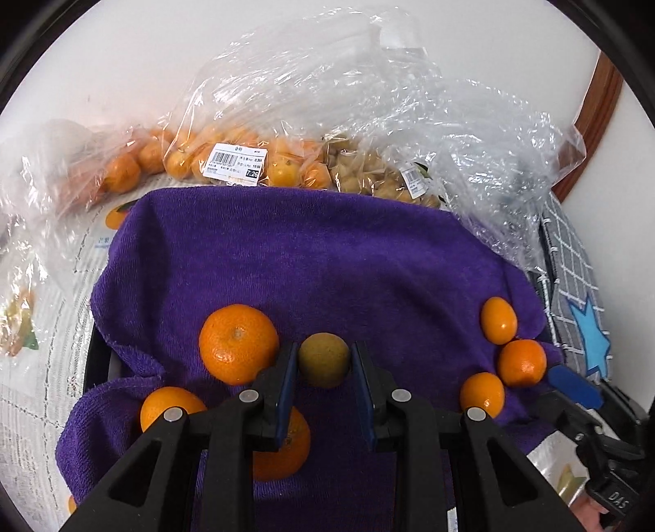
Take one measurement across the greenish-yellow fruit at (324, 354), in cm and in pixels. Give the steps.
Physical span: about 2.7 cm
Edge pixels: (324, 332), (324, 388)
Apparent span = 388 - 332 = 56 px
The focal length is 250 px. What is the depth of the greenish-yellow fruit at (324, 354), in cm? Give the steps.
Distance from the camera = focal length * physical span / apparent span = 250 * 2.7 / 56 = 12.1 cm
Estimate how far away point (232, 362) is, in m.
0.105
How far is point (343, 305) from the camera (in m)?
0.165
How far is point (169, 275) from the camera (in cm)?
14.4
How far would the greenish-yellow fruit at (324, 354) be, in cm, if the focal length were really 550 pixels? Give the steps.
Distance from the camera = focal length * physical span / apparent span = 550 * 2.7 / 56 = 26.5 cm
